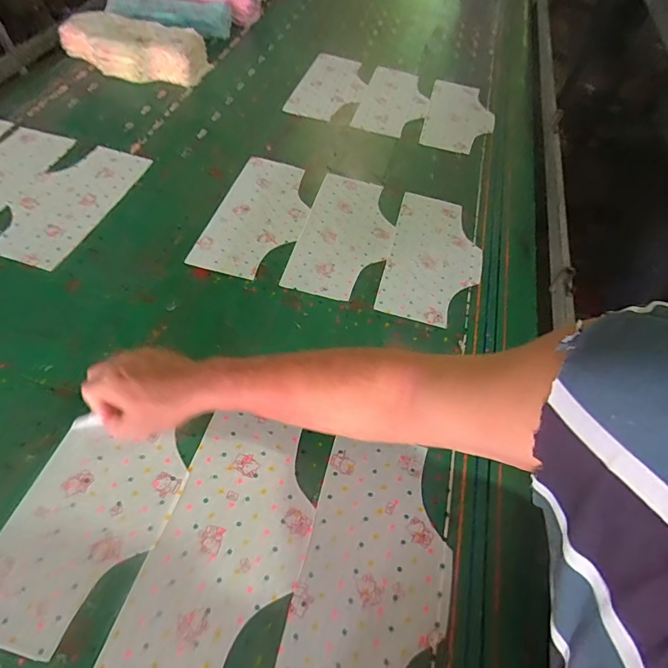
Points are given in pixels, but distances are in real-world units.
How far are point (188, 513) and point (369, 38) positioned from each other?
4.931 ft

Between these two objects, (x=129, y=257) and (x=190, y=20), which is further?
(x=190, y=20)

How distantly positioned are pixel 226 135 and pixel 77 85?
1.323 ft

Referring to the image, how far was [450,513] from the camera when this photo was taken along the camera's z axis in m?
0.549

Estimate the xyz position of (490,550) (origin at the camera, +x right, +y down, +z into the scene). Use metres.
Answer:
(0.183, 0.253, 0.519)

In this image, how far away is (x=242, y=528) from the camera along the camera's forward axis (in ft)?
1.693

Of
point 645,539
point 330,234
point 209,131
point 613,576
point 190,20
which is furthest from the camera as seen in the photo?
point 190,20

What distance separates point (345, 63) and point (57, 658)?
135.5 centimetres

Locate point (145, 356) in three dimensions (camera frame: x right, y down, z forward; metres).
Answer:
(-0.210, 0.025, 0.494)

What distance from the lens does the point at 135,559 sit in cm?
48.9

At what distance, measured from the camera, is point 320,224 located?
836 mm

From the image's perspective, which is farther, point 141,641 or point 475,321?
point 475,321

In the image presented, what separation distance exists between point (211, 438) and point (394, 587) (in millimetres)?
283

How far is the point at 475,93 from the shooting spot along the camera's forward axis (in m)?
1.245

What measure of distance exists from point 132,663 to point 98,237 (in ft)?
2.051

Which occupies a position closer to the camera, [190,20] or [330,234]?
[330,234]

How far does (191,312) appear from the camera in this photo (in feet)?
2.263

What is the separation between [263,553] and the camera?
50.4 cm

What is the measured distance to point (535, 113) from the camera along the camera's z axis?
0.986 meters

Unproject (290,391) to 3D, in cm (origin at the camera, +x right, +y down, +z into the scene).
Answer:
(-4.5, 6.0, 46.2)

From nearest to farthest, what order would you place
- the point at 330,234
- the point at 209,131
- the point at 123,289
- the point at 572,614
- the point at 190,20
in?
the point at 572,614
the point at 123,289
the point at 330,234
the point at 209,131
the point at 190,20

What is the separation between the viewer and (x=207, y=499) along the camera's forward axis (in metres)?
0.530

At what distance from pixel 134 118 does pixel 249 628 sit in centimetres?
102.2
